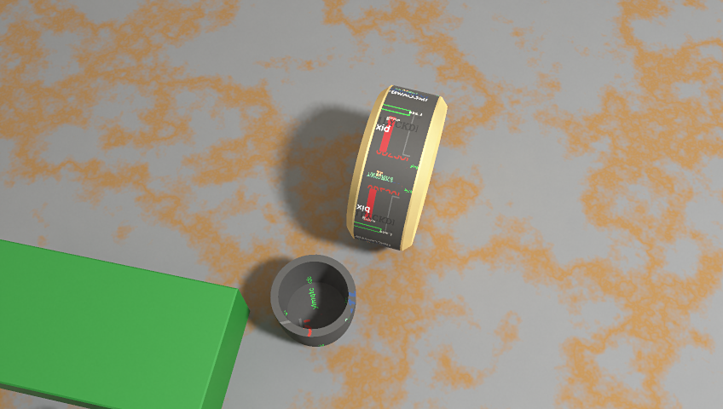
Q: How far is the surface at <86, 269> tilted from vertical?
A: 90 degrees.
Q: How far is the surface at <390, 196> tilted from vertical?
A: 43 degrees.
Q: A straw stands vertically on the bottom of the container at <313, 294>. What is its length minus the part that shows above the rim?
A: 0.028 m.
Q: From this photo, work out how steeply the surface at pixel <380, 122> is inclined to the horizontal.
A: 3 degrees.
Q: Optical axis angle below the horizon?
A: 64 degrees.
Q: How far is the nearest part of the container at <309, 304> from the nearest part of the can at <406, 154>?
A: 0.015 m.
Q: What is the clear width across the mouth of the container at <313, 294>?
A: 0.036 m.
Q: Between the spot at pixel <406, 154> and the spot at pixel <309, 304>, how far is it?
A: 0.104 m.
